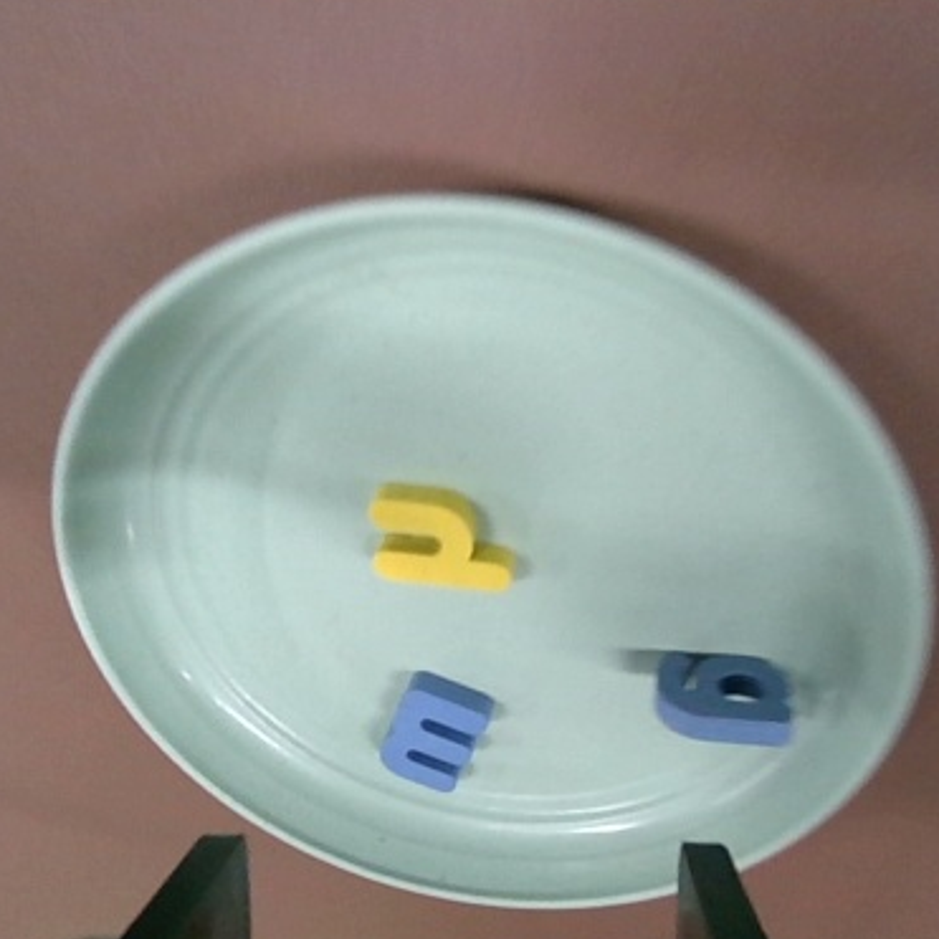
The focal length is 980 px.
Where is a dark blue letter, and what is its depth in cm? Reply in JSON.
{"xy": [725, 694], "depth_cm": 24.6}
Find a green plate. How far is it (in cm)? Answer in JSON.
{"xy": [213, 429], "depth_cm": 22.8}
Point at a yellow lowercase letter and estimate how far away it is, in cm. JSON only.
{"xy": [436, 540], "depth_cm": 23.7}
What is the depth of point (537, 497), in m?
0.230
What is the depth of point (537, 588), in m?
0.245
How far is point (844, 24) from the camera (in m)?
0.171
